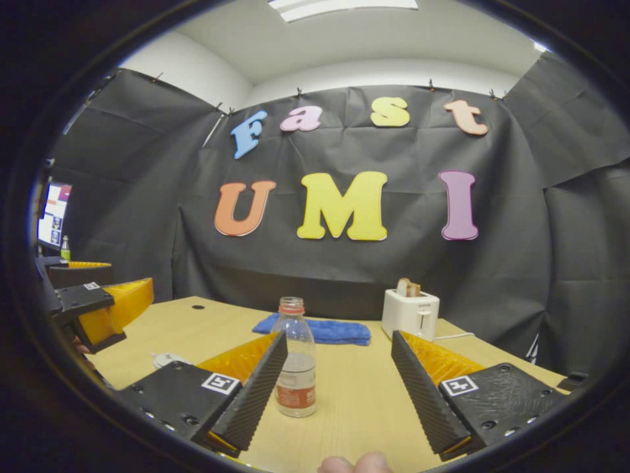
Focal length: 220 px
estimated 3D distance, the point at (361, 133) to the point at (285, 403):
43 in
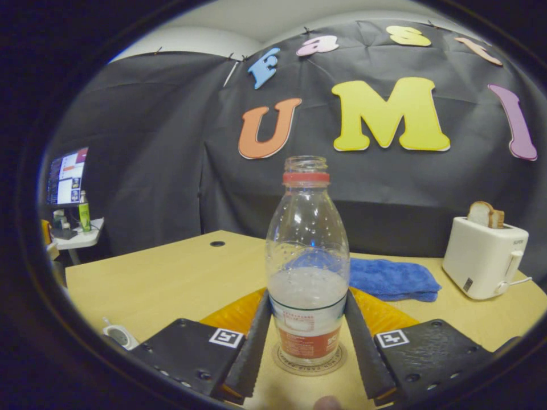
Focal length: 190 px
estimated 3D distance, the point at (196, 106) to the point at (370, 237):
45 in
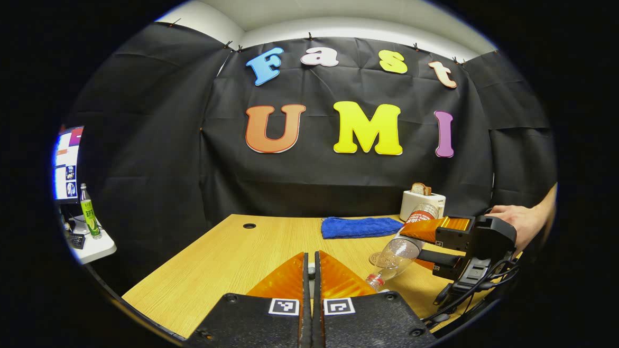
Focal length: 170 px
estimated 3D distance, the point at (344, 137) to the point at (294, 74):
20 in
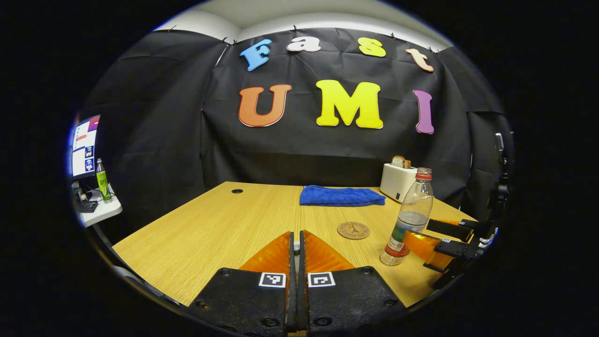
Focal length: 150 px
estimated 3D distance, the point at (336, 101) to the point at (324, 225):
23 in
